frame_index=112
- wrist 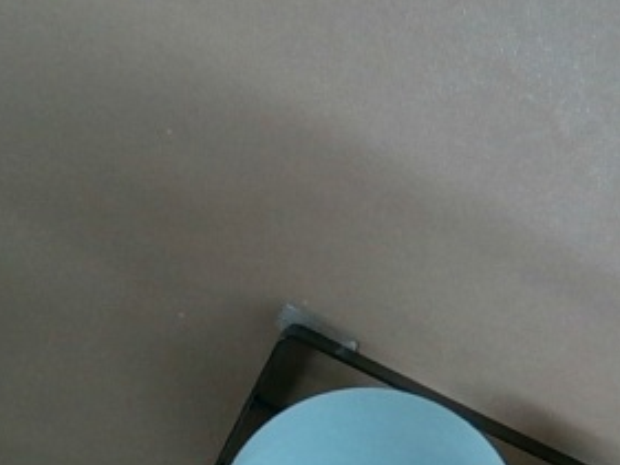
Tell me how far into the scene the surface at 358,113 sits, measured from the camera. 27.2 cm
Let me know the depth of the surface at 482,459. 17.8 cm
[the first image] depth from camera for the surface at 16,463 29.8 cm
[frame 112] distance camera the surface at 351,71 27.1 cm
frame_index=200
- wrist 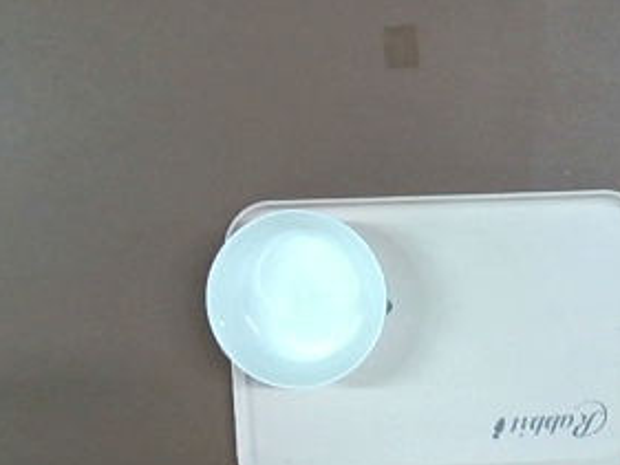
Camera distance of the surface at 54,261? 63.6 cm
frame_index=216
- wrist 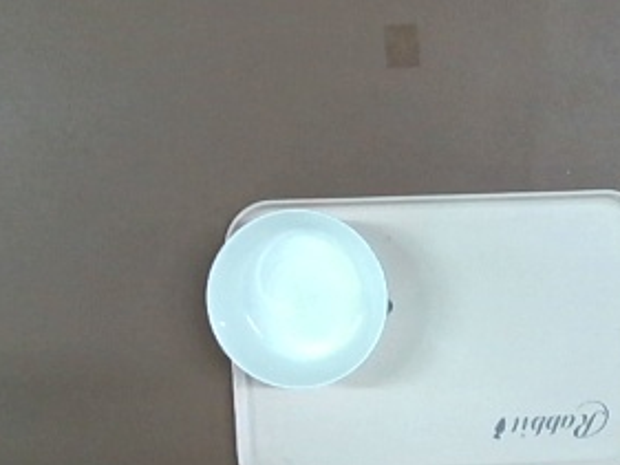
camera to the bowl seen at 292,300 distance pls 60.7 cm
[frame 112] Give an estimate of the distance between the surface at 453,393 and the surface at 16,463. 15.1 cm
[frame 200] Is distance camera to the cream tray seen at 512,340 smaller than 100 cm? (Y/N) Y
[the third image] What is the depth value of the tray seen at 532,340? 61.0 cm
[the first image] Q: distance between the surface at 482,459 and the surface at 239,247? 12.7 cm
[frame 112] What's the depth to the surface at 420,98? 27.0 cm
